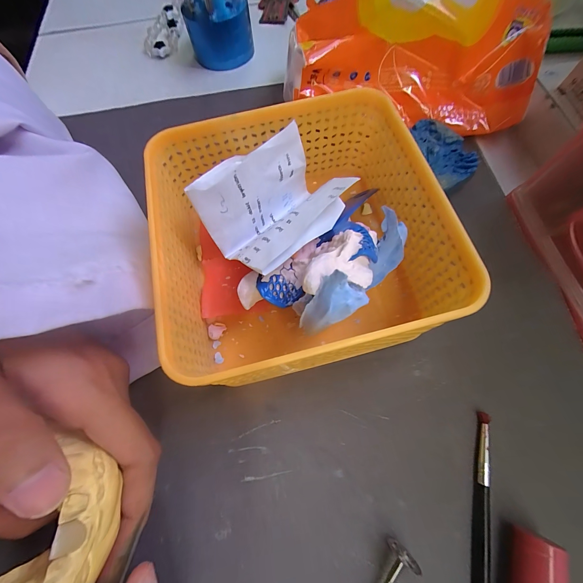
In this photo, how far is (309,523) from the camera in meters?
0.130

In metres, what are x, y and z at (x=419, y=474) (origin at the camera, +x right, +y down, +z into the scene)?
(0.065, 0.093, 0.135)

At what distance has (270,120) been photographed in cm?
14.5

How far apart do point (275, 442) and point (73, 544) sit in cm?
8.4

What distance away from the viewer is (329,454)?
0.458ft

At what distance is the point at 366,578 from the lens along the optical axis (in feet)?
0.397

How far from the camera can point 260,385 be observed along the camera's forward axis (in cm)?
15.0

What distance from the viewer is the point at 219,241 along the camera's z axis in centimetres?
15.5

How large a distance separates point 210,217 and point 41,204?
91 mm

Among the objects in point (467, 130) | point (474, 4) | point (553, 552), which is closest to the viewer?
point (553, 552)

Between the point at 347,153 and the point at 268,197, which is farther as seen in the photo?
the point at 347,153

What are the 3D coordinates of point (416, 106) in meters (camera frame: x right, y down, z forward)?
(0.092, -0.137, 0.195)

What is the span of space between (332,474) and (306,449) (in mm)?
17

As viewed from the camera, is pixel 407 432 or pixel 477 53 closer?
pixel 407 432

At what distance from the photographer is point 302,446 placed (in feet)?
0.464

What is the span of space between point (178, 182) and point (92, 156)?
0.068 m

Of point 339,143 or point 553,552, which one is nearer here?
point 553,552

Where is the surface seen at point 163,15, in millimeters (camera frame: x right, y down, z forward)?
(-137, -295, 282)

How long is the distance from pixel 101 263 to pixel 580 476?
25.8 centimetres

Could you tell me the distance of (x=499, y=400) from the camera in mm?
146

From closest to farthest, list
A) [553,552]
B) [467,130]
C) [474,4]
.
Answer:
[553,552], [474,4], [467,130]

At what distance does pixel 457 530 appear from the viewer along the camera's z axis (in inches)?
4.92
